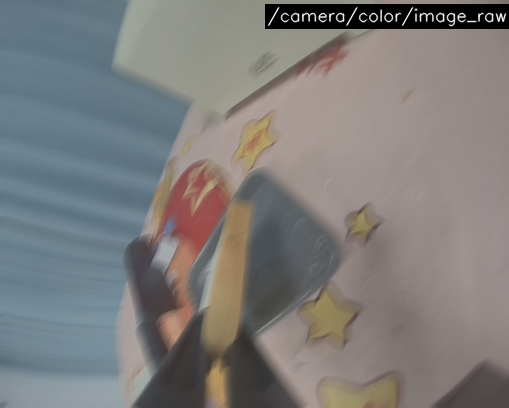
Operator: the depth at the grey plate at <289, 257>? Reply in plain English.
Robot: Measured from the camera, the grey plate at <289, 257> is 5.1 inches away.
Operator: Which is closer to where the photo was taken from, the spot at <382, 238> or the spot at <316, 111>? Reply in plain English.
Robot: Comparing the spot at <382, 238> and the spot at <316, 111>, the smaller distance from the camera belongs to the spot at <382, 238>.
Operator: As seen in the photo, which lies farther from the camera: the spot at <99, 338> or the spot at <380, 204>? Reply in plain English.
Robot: Of the spot at <99, 338> and the spot at <380, 204>, the more distant from the viewpoint is the spot at <99, 338>.
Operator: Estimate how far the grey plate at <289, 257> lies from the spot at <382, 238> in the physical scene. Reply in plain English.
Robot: Going straight from the spot at <382, 238> to the grey plate at <289, 257> covers 2.3 inches.
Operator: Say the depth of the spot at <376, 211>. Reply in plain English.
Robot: From where the picture was taken, the spot at <376, 211> is about 4.0 inches away.
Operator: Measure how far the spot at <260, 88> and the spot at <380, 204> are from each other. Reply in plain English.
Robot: The spot at <260, 88> and the spot at <380, 204> sit about 7.2 inches from each other.
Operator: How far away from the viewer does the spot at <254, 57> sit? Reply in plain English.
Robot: From where the picture was taken, the spot at <254, 57> is about 6.1 inches away.
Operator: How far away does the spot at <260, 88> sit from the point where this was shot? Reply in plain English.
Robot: The spot at <260, 88> sits 8.2 inches from the camera.
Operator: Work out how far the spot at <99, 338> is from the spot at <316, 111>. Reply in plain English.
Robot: A string stretched from the spot at <99, 338> to the spot at <316, 111> would measure 94.1 inches.
